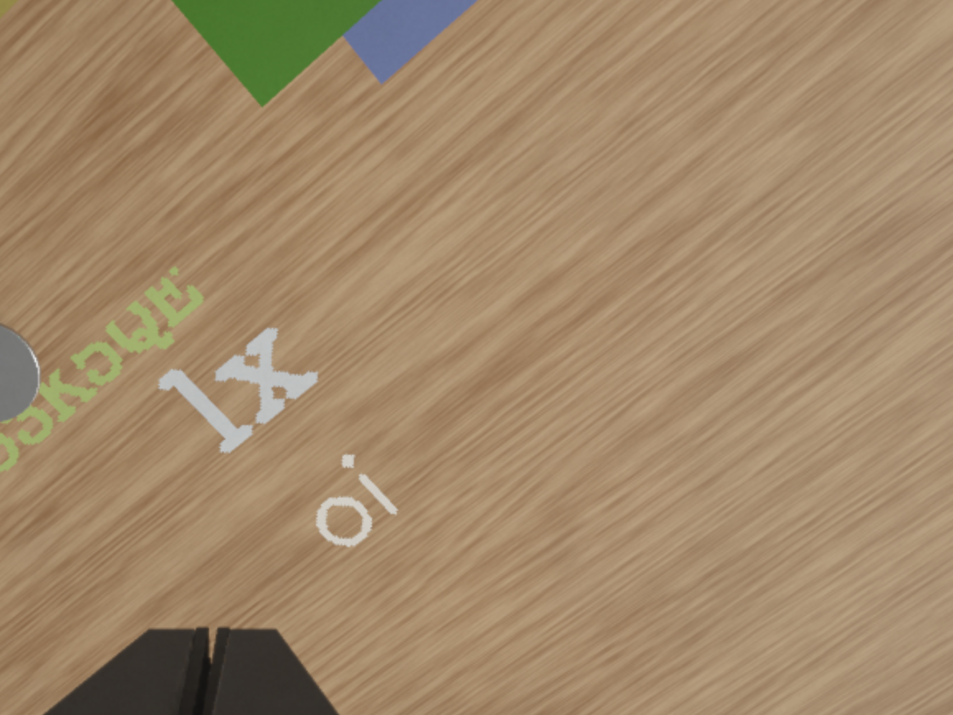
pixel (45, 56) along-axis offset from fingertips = 12.5cm
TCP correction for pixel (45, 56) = 4.6cm to the left, 6.5cm up
